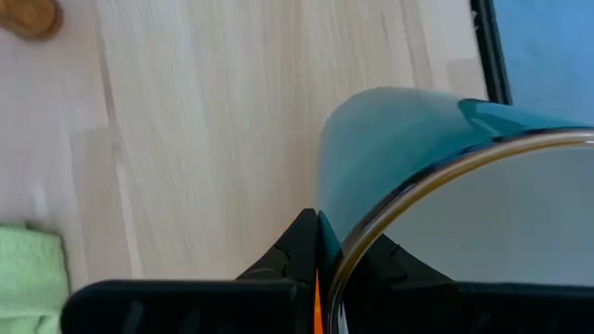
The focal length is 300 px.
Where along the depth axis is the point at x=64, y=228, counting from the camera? That's 341 mm.
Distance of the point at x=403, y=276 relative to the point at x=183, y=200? About 186 mm.
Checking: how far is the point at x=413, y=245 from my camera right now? I'd estimate 109 mm.
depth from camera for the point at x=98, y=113 That's 350 mm.
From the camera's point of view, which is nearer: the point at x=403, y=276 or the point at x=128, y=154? The point at x=403, y=276, I think.
